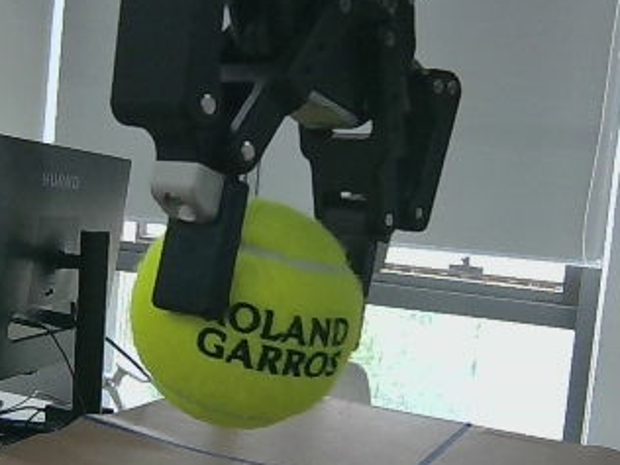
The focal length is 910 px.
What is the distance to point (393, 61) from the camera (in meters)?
0.28

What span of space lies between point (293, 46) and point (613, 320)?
2.28 meters

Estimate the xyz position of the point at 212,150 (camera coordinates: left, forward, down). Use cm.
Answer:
(2.3, 21.9, -2.0)

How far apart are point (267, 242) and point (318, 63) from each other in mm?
52

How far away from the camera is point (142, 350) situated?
23.3 cm

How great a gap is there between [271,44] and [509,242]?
2397 mm

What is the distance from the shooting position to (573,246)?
8.220 feet

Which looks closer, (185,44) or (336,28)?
(185,44)

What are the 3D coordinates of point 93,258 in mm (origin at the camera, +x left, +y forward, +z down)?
(297, 1237, 35)

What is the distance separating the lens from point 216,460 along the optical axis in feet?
3.31

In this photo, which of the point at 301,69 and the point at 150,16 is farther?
the point at 301,69

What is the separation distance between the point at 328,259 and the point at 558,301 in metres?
2.58

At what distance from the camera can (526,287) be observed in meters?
2.75

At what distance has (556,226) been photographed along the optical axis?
252.1 cm

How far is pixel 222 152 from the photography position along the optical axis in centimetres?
22.1

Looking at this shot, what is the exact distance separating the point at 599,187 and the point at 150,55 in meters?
2.40

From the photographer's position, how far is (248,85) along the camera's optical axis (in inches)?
9.07

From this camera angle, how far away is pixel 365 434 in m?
1.19

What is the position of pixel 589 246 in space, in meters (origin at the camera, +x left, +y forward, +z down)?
(-0.751, 2.482, 0.038)

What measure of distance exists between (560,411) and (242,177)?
264.0 centimetres

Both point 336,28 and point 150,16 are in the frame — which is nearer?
point 150,16
